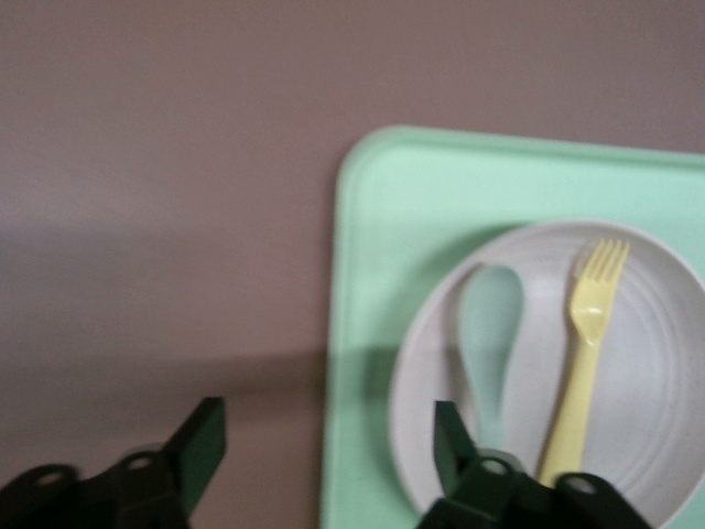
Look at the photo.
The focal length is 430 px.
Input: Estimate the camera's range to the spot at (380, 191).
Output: 22.8 centimetres.
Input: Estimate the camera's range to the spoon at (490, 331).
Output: 23.6 centimetres.
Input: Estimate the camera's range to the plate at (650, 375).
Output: 25.4 centimetres.
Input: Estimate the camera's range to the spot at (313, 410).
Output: 23.7 centimetres.
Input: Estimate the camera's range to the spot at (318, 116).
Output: 22.4 centimetres.
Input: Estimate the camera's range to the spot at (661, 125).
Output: 25.0 centimetres.
